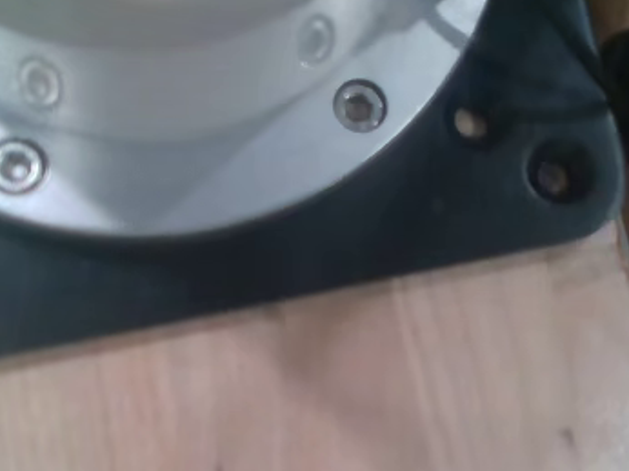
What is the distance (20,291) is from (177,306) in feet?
0.08

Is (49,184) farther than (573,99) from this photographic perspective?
No

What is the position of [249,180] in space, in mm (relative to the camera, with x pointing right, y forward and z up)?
(-10, 175, 9)

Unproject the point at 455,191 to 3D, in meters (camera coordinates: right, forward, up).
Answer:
(0.024, 0.189, 0.007)

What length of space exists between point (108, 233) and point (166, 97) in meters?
0.03

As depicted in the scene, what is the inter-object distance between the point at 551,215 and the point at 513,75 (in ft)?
0.08

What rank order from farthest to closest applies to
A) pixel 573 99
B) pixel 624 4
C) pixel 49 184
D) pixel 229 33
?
pixel 624 4, pixel 573 99, pixel 49 184, pixel 229 33

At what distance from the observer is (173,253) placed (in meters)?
0.18

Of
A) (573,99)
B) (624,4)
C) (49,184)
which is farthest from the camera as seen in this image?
(624,4)

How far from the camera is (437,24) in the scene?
18.4 cm

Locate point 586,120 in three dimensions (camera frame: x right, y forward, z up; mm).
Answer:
(48, 193, 20)

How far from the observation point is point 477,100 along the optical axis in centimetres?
19.3

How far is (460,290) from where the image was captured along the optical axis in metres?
0.19

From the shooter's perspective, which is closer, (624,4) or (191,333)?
(191,333)

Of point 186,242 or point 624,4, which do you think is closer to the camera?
point 186,242

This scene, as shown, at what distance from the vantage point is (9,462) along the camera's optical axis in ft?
0.58

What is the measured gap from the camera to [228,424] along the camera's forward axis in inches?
7.22

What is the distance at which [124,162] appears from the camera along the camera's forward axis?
17.3cm

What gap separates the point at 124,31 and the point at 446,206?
0.243 feet

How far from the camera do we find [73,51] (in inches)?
5.44

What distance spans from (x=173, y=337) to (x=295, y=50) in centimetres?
5.5

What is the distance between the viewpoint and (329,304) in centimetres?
18.8
